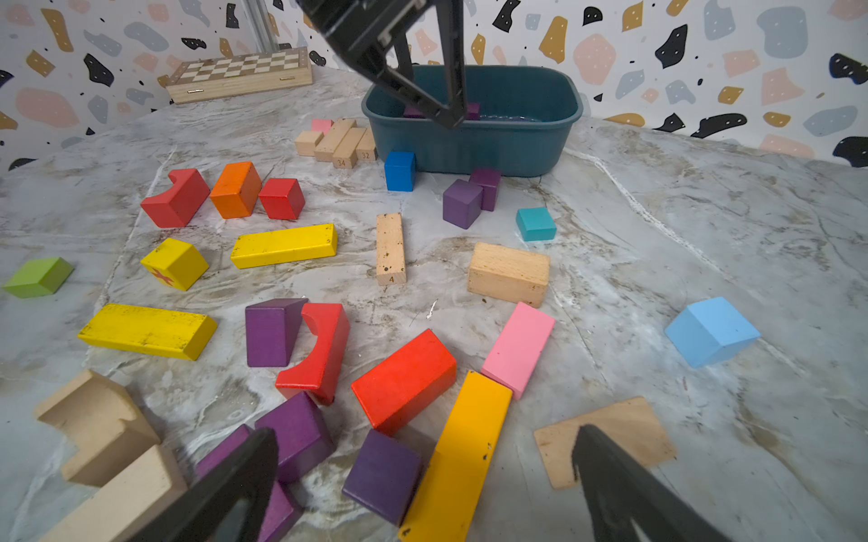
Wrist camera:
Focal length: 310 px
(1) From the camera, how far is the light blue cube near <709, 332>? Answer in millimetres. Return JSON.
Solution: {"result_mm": 191}
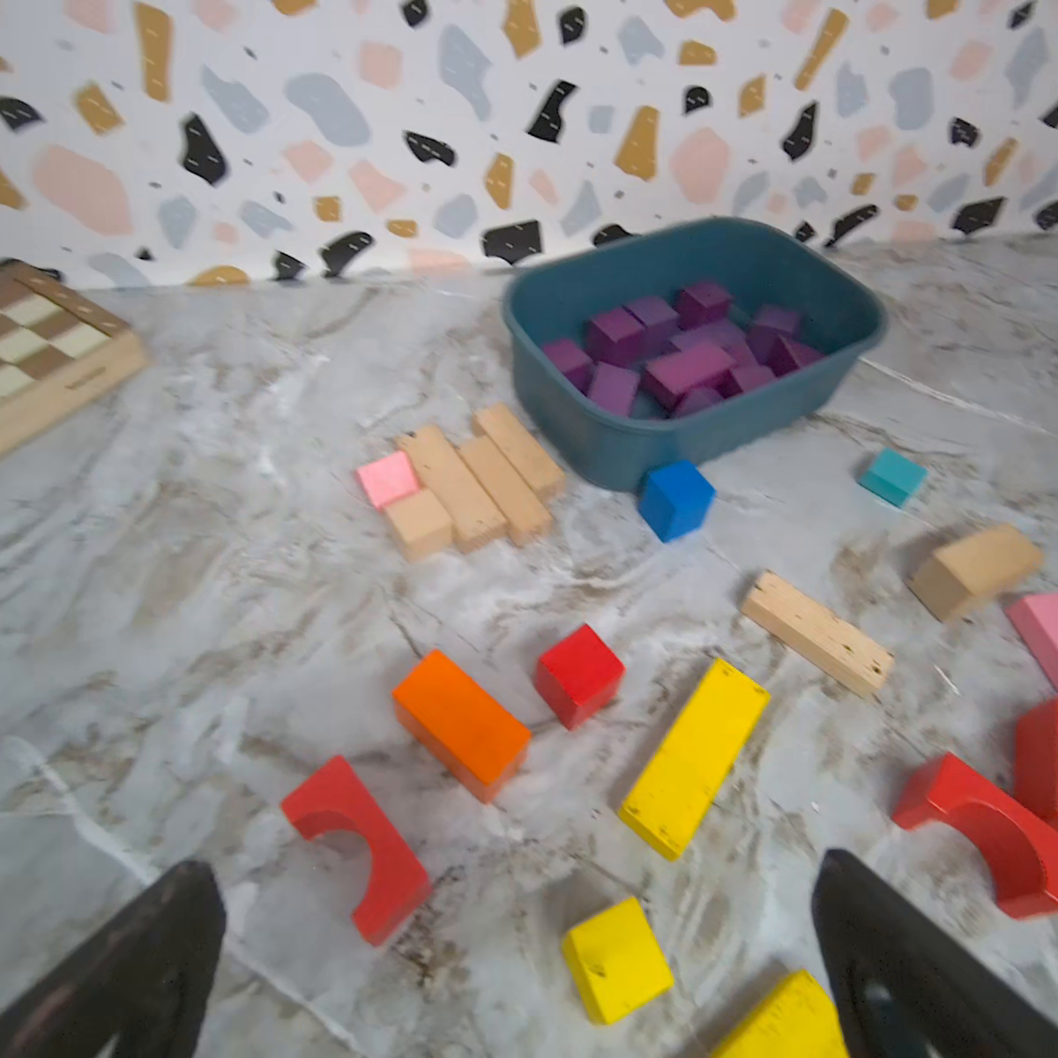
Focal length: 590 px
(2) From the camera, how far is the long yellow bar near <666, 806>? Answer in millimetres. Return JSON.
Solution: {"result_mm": 248}
